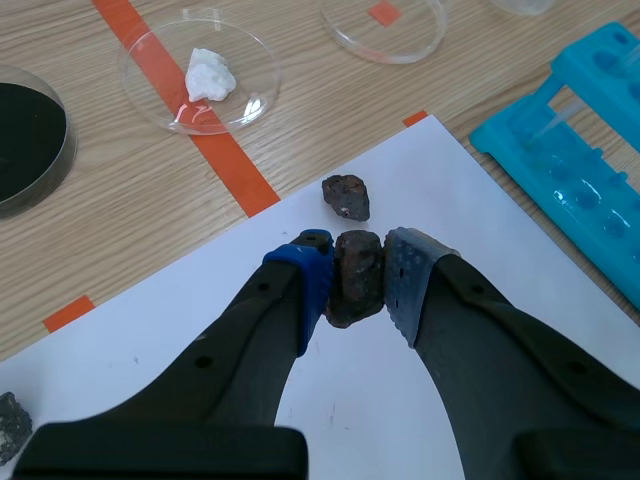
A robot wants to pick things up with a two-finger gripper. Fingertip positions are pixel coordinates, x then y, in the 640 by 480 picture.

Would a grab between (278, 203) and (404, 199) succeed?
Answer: Yes

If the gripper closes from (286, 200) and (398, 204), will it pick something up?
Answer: Yes

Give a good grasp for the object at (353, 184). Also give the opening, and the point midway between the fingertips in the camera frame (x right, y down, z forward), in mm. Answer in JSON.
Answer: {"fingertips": [[299, 185], [387, 222]], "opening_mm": 51, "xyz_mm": [11, -23, 209]}

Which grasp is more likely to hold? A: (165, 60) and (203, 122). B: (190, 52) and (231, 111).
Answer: B

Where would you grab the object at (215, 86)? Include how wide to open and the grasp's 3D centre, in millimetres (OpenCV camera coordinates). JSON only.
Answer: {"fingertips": [[166, 85], [254, 82]], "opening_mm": 50, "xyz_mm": [-66, -96, 228]}

